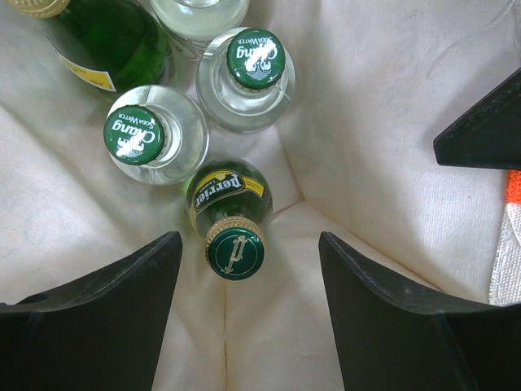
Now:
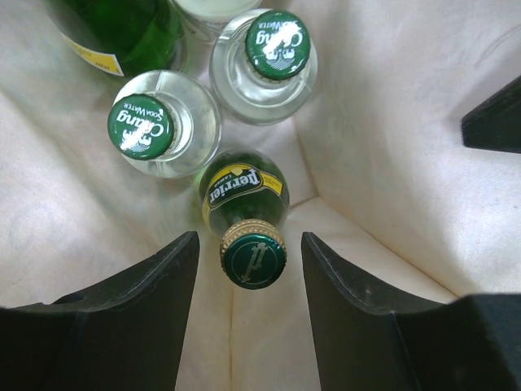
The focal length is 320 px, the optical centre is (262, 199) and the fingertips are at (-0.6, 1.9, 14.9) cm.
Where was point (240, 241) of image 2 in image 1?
[222, 235]
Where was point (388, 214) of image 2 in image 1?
[365, 212]
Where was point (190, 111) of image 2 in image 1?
[179, 121]
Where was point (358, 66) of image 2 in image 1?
[331, 78]
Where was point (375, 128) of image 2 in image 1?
[349, 133]
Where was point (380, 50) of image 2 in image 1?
[349, 63]
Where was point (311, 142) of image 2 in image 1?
[294, 150]
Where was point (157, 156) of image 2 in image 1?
[149, 161]
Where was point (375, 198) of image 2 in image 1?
[354, 198]
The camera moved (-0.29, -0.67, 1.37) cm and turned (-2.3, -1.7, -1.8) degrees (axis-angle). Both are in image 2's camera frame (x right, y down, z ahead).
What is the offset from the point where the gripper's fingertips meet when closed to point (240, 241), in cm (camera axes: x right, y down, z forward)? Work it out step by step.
In image 1: (222, 235)
Lens distortion: small
Without the rotation = (222, 235) rotated by (2.3, 1.7, 1.8) degrees = (231, 221)
Disparity in y = 221 - 241 = -20 px
Pixels from centre = 221 - 199 = 22 px
Depth = (focal length * move down - pixels from centre * move ahead) / disparity = (320 * (-0.67) - 22 * 1.37) / (-20) = (-214.4 - 30.14) / (-20) = -244.54 / (-20) = 12.2 cm
Right of the camera = (x - centre x) * depth / focal length = (240 - 262) * 12.2 / 320 = -0.8 cm
Down from the camera = (y - centre y) * depth / focal length = (241 - 199) * 12.2 / 320 = 1.6 cm
From the fingertips = (right, down, depth) - fingertips = (-0.8, 1.6, 12.2) - (-0.6, 1.9, 14.9) = (-0.2, -0.3, -2.7) cm
Would closing now pinch that exact spot? no
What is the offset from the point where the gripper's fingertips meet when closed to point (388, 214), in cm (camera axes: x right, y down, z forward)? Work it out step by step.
In image 1: (365, 212)
Lens distortion: small
Without the rotation = (365, 212) rotated by (2.3, 1.7, 1.8) degrees = (375, 203)
Disparity in x = 375 - 388 = -13 px
Pixels from centre = 375 - 262 = 113 px
Depth = (focal length * move right - pixels from centre * move ahead) / disparity = (320 * (-0.29) - 113 * 1.37) / (-13) = (-92.8 - 154.81) / (-13) = -247.61 / (-13) = 19.0 cm
Right of the camera = (x - centre x) * depth / focal length = (388 - 262) * 19.0 / 320 = 7.5 cm
Down from the camera = (y - centre y) * depth / focal length = (214 - 199) * 19.0 / 320 = 0.9 cm
From the fingertips = (right, down, depth) - fingertips = (7.5, 0.9, 19.0) - (-0.6, 1.9, 14.9) = (8.1, -1.0, 4.1) cm
Would closing now pinch that exact spot? no
